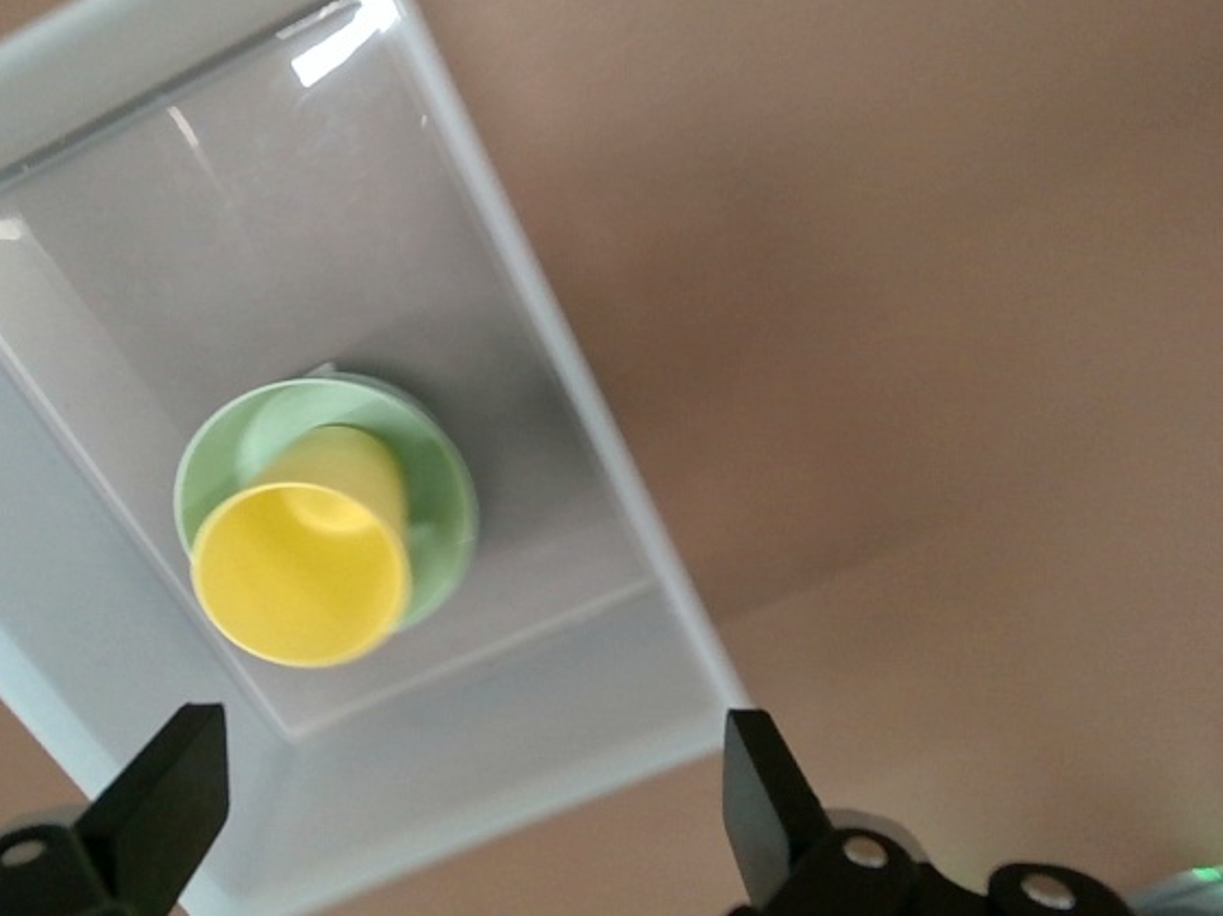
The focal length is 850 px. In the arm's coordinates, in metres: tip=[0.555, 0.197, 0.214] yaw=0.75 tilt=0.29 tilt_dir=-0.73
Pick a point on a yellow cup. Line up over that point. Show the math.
Yellow cup: at (301, 566)
Going straight down, the gripper lands at: (495, 359)
Gap right in the picture ≈ -0.082 m
Gap up in the picture ≈ -0.072 m
Picture right, in the arm's axes = (cos(yaw), sin(yaw)) = (cos(0.75), sin(0.75)) = (0.732, 0.682)
Picture up, in the arm's axes = (-sin(yaw), cos(yaw)) = (-0.682, 0.732)
Move = gap right · picture right + gap up · picture up = -0.082 · (0.732, 0.682) + (-0.072) · (-0.682, 0.732) = (-0.011, -0.109) m
Goal = tip + move = (0.555, 0.197) + (-0.011, -0.109) = (0.544, 0.088) m
Distance to move = √((-0.011)² + (-0.109)²) = 0.110 m
Lined up before the move (within 0.02 m)? 0.110 ≥ 0.02, so no
